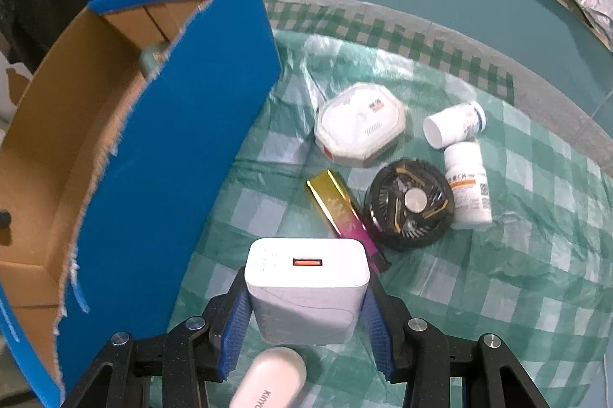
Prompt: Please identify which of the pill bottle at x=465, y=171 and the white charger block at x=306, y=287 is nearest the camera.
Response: the white charger block

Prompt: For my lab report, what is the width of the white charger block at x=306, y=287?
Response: I'd say 4.6 cm.

